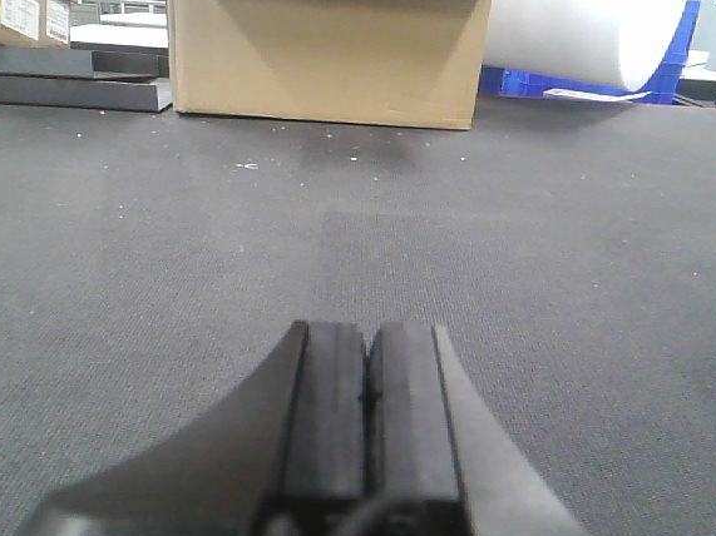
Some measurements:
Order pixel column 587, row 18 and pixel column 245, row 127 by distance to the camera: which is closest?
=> Pixel column 245, row 127
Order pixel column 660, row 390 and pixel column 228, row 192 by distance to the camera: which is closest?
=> Pixel column 660, row 390
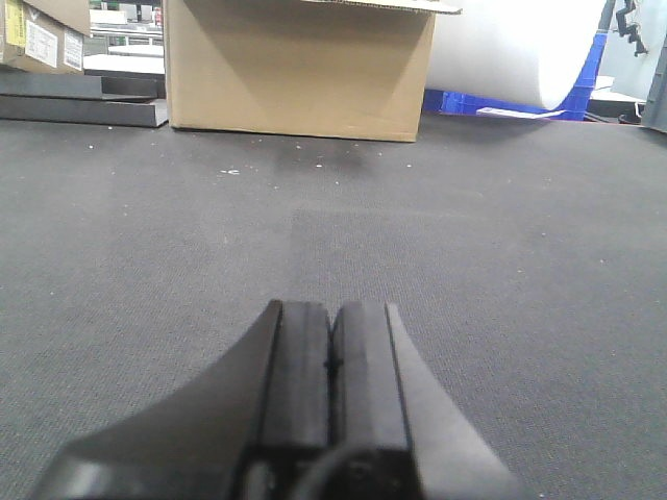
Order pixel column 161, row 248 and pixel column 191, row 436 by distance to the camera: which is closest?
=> Pixel column 191, row 436
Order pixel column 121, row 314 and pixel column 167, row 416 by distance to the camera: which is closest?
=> Pixel column 167, row 416
